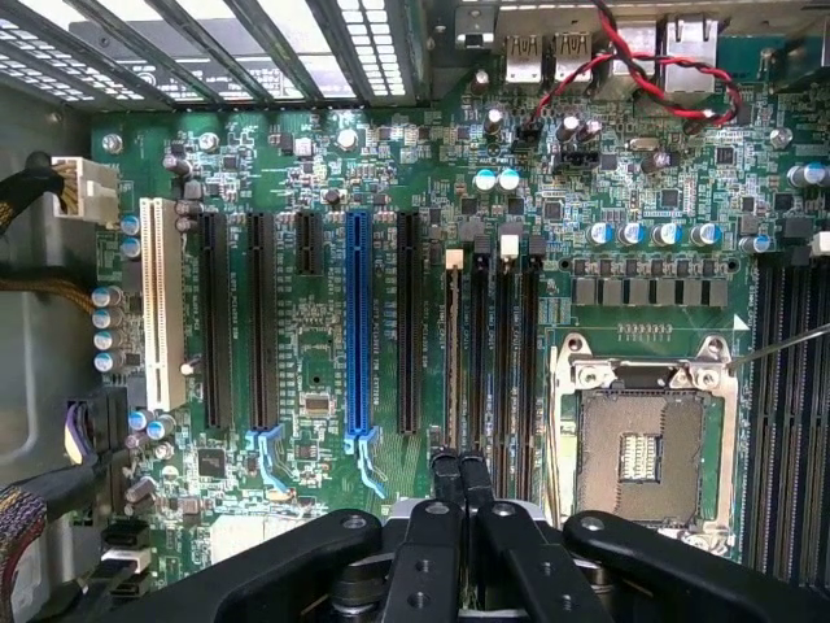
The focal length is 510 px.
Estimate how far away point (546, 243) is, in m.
0.207
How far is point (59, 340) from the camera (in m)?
0.205
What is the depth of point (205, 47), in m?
0.155
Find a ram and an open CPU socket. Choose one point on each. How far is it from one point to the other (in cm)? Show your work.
Ram: pixel (454, 378), depth: about 21.2 cm
Open CPU socket: pixel (645, 440), depth: about 20.9 cm
Offset in the image plane: about 8.3 cm
Depth offset = 21.2 - 20.9 = 0.3 cm
Total distance = sqrt(offset in the image plane^2 + depth offset^2) = sqrt(8.3^2 + 0.3^2) = 8.3 cm
